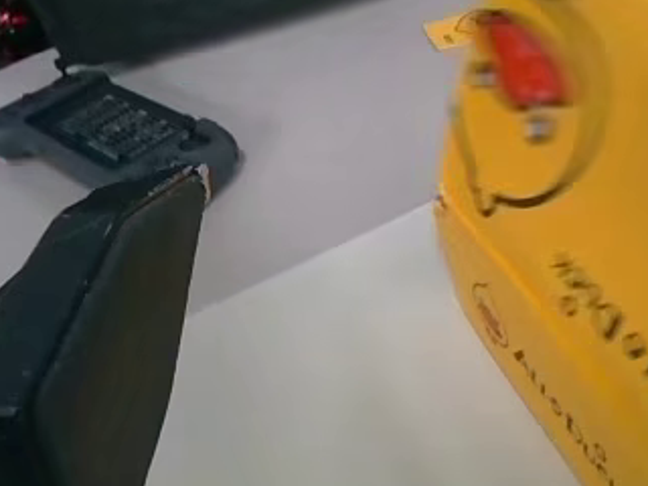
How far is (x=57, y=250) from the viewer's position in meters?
0.08

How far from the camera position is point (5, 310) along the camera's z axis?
71 mm

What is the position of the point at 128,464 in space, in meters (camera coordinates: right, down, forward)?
(-0.018, 0.021, 0.080)

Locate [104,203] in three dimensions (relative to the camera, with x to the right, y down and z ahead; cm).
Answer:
(-2.2, -0.4, 8.5)

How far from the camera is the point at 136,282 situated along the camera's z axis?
8.1cm

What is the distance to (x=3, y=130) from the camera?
54.2cm

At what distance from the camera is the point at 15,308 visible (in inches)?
2.78

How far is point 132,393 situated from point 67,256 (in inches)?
0.60

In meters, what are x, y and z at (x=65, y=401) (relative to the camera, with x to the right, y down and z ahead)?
(-0.020, 0.012, 0.067)

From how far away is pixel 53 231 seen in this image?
0.262ft

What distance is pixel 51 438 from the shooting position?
6.5cm

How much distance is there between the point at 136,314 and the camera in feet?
0.27

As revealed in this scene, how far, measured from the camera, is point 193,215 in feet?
0.34
